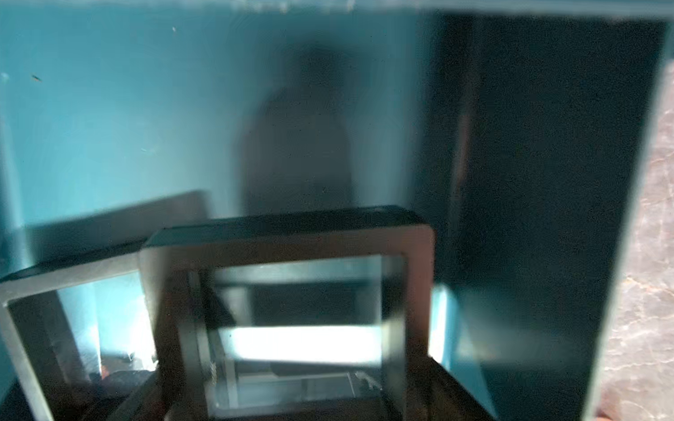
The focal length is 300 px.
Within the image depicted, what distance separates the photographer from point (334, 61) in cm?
10.8

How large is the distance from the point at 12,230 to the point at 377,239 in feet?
0.459

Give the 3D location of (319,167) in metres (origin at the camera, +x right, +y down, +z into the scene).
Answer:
(-0.008, -0.015, 0.113)

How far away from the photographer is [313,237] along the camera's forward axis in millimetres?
76

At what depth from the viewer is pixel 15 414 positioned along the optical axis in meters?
0.106

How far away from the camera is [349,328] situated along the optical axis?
123 mm

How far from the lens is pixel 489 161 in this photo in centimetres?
10.6

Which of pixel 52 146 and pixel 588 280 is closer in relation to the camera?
pixel 588 280

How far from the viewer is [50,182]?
101mm

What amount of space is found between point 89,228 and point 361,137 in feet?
0.366

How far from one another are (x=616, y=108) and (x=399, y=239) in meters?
0.047

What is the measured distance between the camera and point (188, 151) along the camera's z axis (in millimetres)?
106

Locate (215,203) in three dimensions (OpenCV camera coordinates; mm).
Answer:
(-47, -2, 111)

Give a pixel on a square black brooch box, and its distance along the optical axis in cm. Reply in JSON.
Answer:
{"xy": [289, 236], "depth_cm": 7.5}

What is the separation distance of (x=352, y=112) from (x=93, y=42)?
0.315ft

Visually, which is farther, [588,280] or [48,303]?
[48,303]

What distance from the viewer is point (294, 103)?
10.8 cm
